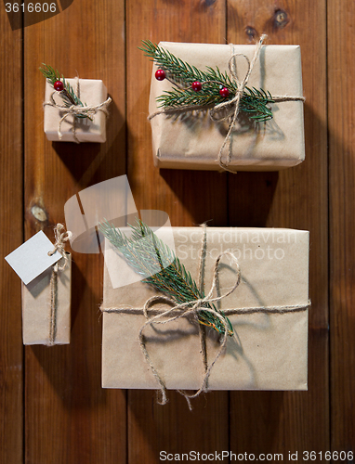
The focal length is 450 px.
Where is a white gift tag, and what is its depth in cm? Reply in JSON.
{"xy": [32, 257], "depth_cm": 52.8}
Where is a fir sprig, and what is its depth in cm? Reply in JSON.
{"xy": [208, 86], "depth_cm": 47.9}
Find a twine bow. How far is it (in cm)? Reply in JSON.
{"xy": [230, 103], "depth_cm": 48.1}
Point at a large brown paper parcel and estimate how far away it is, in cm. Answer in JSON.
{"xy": [255, 333], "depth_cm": 48.4}
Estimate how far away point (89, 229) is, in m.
0.58
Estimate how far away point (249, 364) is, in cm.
48.2
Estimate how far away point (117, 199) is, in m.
0.58
